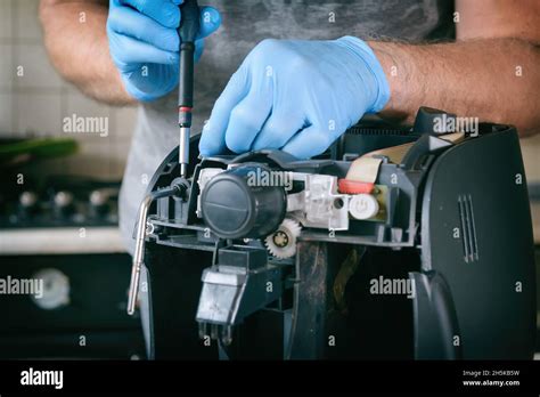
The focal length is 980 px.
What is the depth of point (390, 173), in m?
0.608
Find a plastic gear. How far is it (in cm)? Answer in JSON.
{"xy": [284, 238], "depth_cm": 62.6}
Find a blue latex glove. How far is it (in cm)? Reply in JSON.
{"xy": [295, 96], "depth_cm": 76.0}
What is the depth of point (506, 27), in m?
0.972
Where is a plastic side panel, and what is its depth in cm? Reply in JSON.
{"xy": [483, 244], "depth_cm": 67.8}
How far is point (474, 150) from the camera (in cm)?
67.2
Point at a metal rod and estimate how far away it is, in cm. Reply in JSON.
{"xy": [141, 242], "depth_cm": 63.6}
